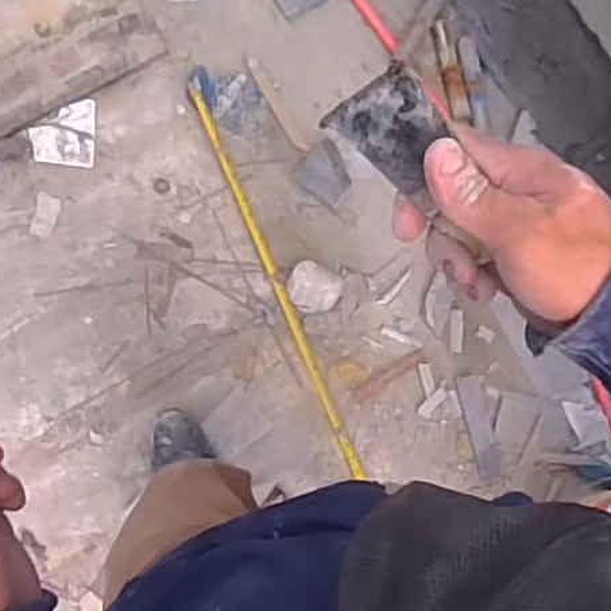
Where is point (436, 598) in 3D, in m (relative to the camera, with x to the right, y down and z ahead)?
(0.051, 0.115, 0.301)

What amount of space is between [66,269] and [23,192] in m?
0.158

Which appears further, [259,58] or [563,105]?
[259,58]

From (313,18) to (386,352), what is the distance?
25.37 inches

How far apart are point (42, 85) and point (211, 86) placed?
0.991 ft

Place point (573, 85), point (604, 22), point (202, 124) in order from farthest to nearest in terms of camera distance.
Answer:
point (202, 124), point (573, 85), point (604, 22)

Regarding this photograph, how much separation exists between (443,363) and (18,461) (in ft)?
2.541

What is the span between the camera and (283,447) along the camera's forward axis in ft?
4.638

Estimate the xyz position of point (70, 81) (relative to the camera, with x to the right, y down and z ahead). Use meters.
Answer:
(-0.423, -0.400, 1.500)

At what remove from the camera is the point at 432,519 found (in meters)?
0.351

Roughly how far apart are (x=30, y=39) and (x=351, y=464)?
38.04 inches

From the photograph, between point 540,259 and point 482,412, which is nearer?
point 540,259

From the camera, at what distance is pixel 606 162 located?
1363 mm

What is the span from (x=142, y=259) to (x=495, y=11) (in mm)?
766

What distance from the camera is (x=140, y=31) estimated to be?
151.8 centimetres

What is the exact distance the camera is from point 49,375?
1.419 metres

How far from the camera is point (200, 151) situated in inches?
59.13

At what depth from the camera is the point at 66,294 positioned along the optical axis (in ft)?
4.737

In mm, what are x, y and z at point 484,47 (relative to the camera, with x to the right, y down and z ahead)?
(335, -473, 1518)

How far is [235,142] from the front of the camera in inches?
59.21

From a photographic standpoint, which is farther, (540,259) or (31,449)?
(31,449)

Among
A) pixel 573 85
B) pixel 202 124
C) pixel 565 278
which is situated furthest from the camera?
pixel 202 124

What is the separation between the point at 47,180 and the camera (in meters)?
1.477
